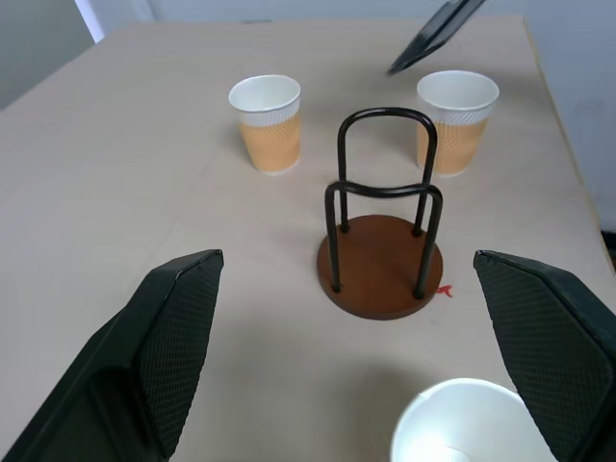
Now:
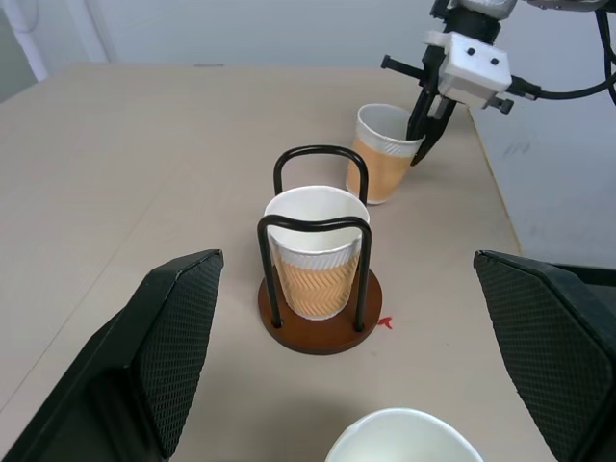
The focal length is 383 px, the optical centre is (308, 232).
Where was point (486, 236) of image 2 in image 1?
[557, 203]
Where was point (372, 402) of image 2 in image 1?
[432, 370]
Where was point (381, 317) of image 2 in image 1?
[441, 285]
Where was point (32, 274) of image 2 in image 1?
[103, 234]
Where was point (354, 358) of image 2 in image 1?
[413, 325]
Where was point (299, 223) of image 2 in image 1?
[368, 189]
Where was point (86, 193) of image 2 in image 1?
[146, 156]
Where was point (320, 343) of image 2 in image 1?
[380, 309]
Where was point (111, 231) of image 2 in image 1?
[172, 193]
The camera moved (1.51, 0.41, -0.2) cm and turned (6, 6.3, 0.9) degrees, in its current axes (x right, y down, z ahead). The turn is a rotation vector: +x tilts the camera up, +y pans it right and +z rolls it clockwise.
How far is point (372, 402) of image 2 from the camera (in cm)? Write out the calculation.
Match in image 1: (432, 370)
Lens distortion: small
Corrected for the turn = (432, 370) rotated by (-6, -6.3, -0.9) degrees = (394, 411)
Shift in x = 394 − 372 = 22 px
Pixels from centre = 394 − 308 = 86 px
Depth = (focal length × move right − pixels from centre × move ahead) / shift = (383 × 1.51 − 86 × (-0.2)) / 22 = (578.33 − (-17.2)) / 22 = 595.53 / 22 = 27.1 cm
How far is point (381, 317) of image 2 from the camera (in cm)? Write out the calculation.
Match in image 1: (441, 285)
Lens distortion: small
Corrected for the turn = (441, 285) rotated by (-6, -6.3, -0.9) degrees = (399, 323)
Shift in x = 399 − 381 = 18 px
Pixels from centre = 399 − 308 = 91 px
Depth = (focal length × move right − pixels from centre × move ahead) / shift = (383 × 1.51 − 91 × (-0.2)) / 18 = (578.33 − (-18.2)) / 18 = 596.53 / 18 = 33.1 cm
